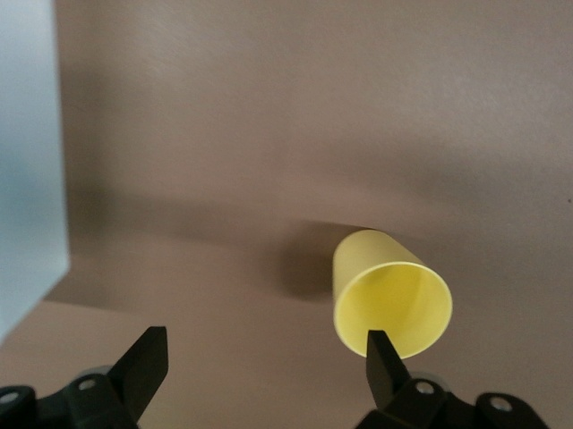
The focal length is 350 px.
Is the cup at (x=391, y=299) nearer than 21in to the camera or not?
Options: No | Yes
Yes
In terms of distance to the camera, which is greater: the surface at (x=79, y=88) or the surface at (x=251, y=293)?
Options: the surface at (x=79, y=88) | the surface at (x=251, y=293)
the surface at (x=251, y=293)
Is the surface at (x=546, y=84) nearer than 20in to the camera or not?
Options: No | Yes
Yes
